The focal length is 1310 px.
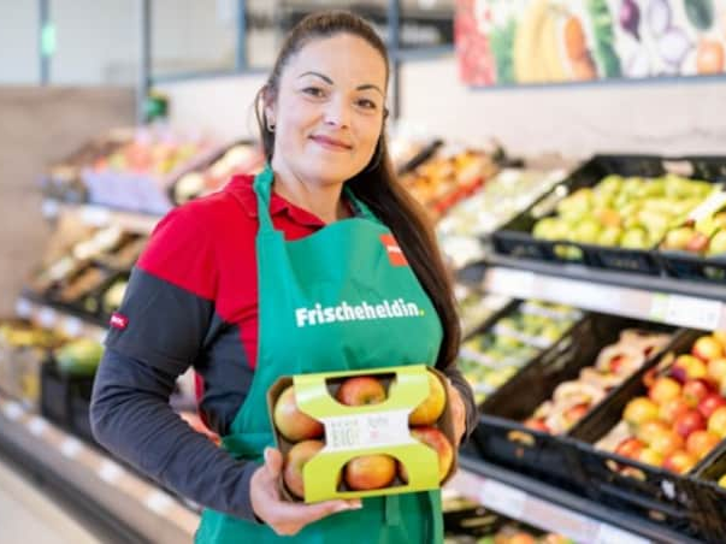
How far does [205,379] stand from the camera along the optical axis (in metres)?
1.86

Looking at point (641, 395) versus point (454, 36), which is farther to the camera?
point (454, 36)

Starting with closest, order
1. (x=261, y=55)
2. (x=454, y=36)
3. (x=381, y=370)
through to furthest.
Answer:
1. (x=381, y=370)
2. (x=454, y=36)
3. (x=261, y=55)

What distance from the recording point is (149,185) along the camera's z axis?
5364mm

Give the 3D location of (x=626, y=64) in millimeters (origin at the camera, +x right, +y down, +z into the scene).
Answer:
(731, -576, 3637)

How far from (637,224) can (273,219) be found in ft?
4.95

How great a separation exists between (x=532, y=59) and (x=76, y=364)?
2442 mm

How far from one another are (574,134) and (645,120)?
31 centimetres

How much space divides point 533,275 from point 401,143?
4.27 feet

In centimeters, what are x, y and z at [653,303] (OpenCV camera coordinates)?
(63, 7, 286)

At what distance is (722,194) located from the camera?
9.87 ft

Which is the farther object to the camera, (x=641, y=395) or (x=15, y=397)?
(x=15, y=397)

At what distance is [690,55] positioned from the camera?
3416 mm

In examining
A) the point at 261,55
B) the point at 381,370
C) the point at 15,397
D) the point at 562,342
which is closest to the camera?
the point at 381,370

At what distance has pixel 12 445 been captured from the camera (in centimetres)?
607

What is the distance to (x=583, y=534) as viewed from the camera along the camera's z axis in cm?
292

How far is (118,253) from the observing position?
6.15 metres

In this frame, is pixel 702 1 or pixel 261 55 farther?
pixel 261 55

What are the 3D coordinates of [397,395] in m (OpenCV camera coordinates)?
(0.04, 0.16, 1.68)

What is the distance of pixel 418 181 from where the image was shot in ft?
13.7

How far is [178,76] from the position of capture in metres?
6.48

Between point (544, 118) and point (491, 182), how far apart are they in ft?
1.00

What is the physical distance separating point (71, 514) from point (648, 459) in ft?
9.90
